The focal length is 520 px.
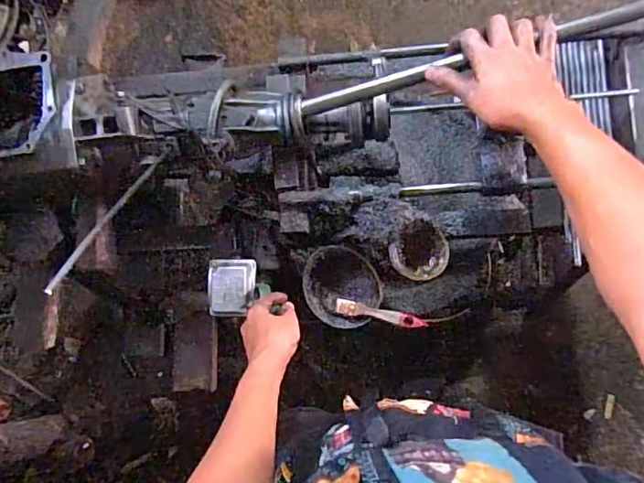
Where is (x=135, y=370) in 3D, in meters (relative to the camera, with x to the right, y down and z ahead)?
(-0.511, 0.353, 1.419)

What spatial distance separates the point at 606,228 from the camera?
0.36 metres

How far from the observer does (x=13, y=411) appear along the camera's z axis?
1480mm

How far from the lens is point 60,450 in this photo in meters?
1.39

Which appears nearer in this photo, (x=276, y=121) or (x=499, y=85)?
(x=499, y=85)

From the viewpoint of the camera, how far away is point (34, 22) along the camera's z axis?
1.64m

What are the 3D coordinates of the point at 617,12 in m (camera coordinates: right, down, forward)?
(0.323, -0.251, 0.566)

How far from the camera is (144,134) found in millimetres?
698

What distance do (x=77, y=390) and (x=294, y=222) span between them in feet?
3.35

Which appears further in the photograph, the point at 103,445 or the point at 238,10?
the point at 238,10

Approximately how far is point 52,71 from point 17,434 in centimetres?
108.4

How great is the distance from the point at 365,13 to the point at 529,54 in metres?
1.14

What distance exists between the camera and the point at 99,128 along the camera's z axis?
0.68 meters

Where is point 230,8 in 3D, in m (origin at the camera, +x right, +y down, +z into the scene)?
(-0.282, -0.714, 1.584)

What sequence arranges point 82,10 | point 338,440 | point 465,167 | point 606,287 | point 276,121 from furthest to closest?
point 465,167
point 82,10
point 276,121
point 338,440
point 606,287

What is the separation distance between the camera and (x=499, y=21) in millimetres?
522

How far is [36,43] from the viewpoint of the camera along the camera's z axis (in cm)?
164.8

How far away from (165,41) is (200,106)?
1.04 m

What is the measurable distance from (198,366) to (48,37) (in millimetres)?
1172

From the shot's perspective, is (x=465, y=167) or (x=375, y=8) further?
(x=375, y=8)

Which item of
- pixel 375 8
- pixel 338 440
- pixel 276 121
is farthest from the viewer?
pixel 375 8

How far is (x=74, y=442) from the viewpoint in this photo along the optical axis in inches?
54.99

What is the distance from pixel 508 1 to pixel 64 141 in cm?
133.1
